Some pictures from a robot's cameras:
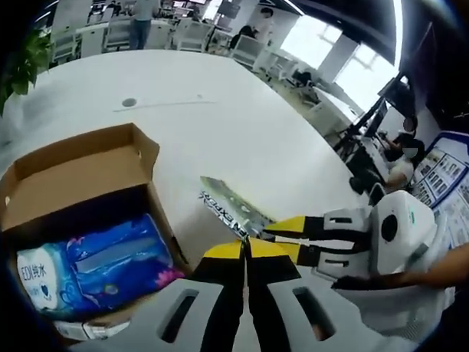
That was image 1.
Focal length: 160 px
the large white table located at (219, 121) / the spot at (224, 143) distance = 7.9 centimeters.
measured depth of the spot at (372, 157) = 54.3 centimeters.
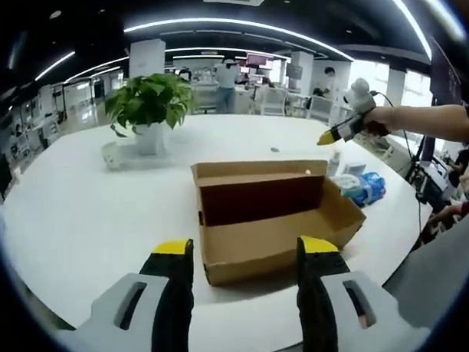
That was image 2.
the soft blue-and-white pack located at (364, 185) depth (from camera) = 36.1 centimeters.
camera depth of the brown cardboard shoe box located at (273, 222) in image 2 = 34.1 centimeters.
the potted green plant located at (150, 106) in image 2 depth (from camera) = 43.5 centimeters.
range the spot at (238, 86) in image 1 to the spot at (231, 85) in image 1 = 4.2 centimeters.
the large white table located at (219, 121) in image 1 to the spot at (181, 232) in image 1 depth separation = 18.5 centimeters.
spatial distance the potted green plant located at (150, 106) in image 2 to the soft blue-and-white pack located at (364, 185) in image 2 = 69.8 centimeters.
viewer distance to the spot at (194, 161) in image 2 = 53.6 centimeters.
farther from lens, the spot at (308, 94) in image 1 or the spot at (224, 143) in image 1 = The spot at (308, 94) in image 1.
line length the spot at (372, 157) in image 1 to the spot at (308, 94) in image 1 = 407.5 centimeters.
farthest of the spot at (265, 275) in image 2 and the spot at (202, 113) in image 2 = The spot at (202, 113) in image 2.
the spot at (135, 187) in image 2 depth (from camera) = 40.5 centimeters.
